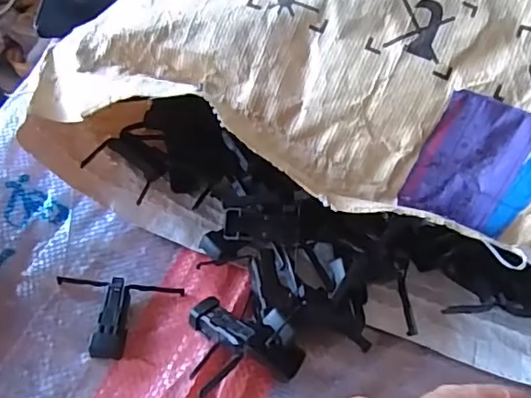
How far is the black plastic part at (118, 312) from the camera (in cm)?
33.9
